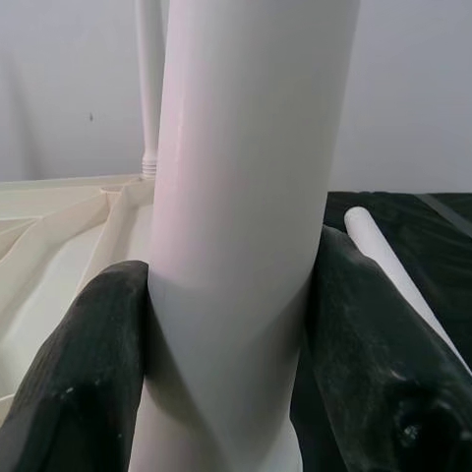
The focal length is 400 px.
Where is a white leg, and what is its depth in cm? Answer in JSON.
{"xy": [257, 69], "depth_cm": 6.5}
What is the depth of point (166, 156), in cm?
7.6
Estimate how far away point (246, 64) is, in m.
0.065
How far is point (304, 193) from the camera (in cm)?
7.1
